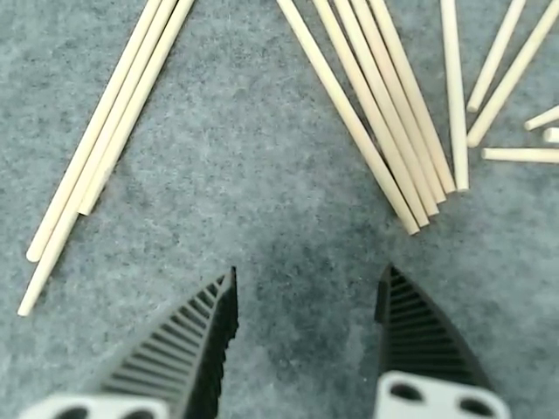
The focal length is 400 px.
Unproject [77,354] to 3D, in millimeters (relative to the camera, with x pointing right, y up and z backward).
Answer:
(-71, -55, -147)

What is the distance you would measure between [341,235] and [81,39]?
0.138 meters

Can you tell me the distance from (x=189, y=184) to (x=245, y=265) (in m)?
0.039

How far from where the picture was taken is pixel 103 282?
0.497 ft

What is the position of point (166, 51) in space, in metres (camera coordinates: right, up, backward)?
(-0.043, 0.064, -0.167)

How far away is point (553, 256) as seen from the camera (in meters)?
0.144

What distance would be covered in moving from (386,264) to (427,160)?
0.042 meters

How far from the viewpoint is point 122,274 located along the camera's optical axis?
152 millimetres

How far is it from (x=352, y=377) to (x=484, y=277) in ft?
0.196

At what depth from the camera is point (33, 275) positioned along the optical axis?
0.150 metres

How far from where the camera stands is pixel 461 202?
0.150 m

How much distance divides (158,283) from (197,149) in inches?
2.14

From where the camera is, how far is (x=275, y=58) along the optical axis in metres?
0.166

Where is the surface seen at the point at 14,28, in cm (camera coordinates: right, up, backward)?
(-11.3, 7.8, -17.6)

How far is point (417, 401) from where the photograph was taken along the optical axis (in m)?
0.070

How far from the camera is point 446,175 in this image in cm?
15.0

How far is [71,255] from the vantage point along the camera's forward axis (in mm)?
154

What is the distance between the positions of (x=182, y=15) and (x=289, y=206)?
0.094 metres
